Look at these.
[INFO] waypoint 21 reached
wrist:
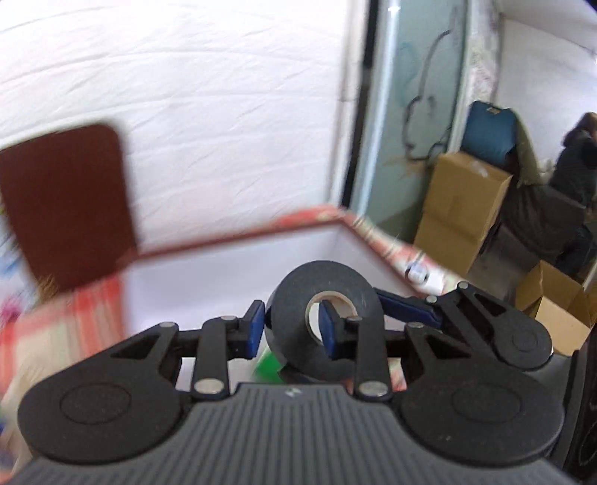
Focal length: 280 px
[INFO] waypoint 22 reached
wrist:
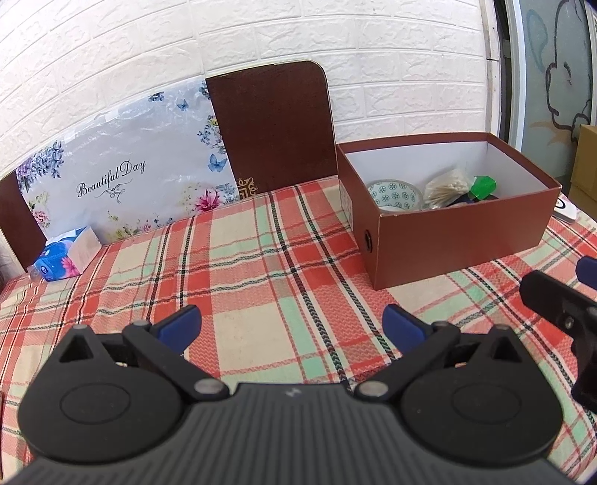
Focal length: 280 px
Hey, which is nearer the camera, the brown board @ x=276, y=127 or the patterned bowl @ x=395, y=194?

patterned bowl

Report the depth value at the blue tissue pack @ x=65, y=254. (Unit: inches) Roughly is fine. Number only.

16

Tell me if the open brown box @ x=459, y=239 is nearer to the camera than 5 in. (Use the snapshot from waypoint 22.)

no

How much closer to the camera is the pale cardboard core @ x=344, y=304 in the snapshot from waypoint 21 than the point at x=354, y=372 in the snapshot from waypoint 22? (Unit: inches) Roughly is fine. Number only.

3

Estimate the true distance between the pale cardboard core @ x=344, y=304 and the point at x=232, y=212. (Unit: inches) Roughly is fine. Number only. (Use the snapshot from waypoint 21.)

17

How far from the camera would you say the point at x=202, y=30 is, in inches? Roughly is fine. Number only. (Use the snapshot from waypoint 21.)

13

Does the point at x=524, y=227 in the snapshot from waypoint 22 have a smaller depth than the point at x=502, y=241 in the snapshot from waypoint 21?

yes

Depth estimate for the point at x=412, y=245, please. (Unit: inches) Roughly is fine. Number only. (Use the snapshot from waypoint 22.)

10

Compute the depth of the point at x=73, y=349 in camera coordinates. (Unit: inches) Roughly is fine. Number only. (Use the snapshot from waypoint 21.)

10

